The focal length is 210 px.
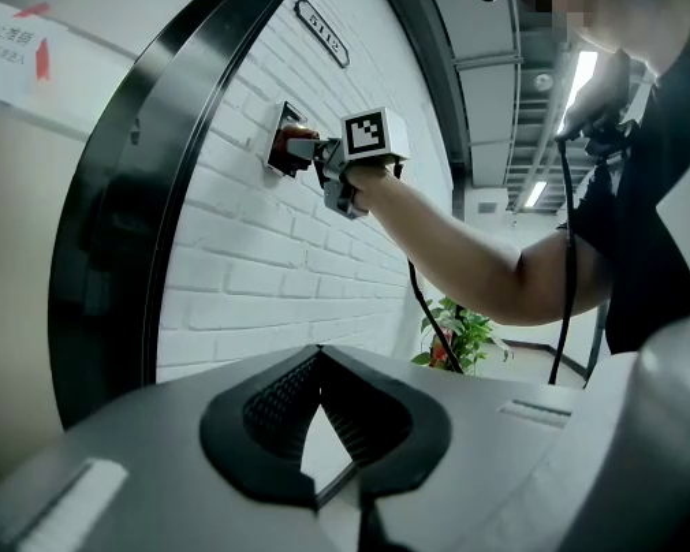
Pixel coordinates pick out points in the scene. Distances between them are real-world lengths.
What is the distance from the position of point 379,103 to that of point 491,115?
2.143m

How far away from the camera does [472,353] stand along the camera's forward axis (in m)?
1.373

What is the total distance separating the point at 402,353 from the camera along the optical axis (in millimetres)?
1465

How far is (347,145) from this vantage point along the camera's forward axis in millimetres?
246

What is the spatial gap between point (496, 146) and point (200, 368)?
3626 mm

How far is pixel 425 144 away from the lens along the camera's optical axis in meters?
1.512

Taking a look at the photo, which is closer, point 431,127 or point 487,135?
point 431,127

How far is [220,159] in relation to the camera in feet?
0.870

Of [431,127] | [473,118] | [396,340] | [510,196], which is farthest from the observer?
[510,196]

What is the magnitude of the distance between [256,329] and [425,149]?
6.029 ft

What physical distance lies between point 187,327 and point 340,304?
0.443 meters

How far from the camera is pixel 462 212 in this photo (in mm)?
3544

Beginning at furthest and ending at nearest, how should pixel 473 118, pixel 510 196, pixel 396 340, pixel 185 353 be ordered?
pixel 510 196, pixel 473 118, pixel 396 340, pixel 185 353

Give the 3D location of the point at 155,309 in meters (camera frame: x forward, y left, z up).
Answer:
(0.212, 0.252, -0.054)

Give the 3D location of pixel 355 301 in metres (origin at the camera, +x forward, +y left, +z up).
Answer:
(0.733, -0.039, -0.090)

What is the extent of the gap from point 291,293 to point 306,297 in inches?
2.14

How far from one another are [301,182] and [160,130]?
1.001ft

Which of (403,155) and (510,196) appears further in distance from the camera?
(510,196)

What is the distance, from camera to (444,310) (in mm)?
1367

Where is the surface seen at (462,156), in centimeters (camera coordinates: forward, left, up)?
(314.9, -219.5, 208.8)

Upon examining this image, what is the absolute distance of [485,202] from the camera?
354.1cm

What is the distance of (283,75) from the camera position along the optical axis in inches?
12.51

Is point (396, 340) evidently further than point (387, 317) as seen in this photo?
Yes
